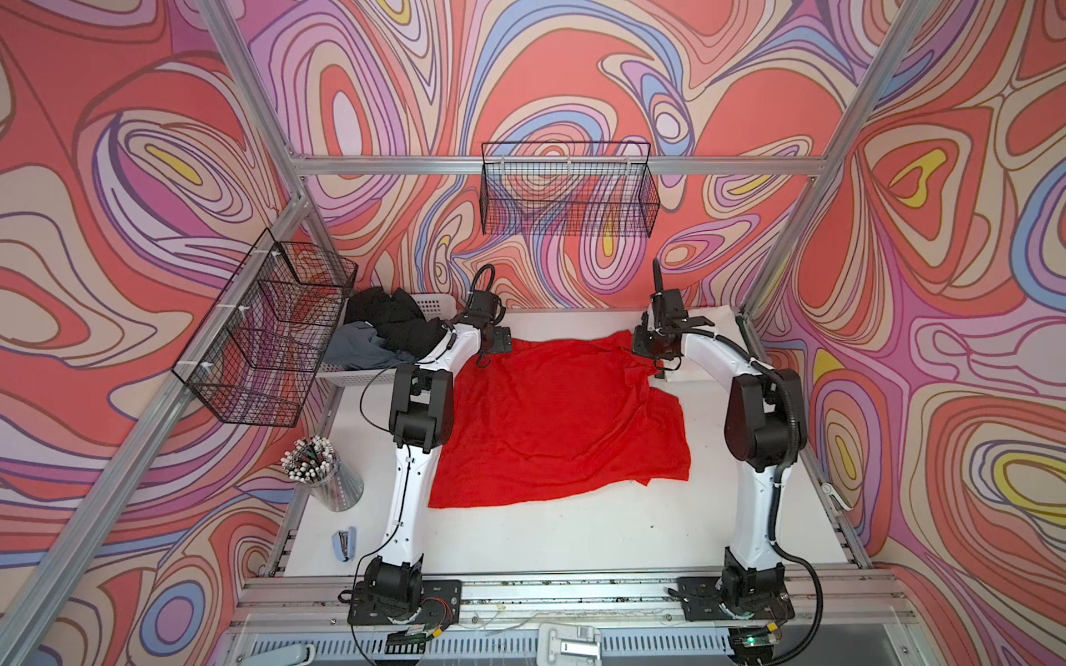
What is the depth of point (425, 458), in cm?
65.7
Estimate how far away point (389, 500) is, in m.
0.666
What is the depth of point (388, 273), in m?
1.184
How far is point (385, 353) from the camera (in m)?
1.009
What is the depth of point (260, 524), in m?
0.808
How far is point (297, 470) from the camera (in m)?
0.723
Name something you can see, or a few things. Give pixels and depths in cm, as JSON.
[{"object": "blue stapler", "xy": [345, 542], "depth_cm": 79.9}, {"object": "black garment in basket", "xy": [400, 319], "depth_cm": 107.9}, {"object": "grey garment in basket", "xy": [352, 346], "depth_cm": 101.3}]
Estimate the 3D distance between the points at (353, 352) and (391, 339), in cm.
10.1
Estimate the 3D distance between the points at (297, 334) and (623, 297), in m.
0.884
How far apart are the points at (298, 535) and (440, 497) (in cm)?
28.7
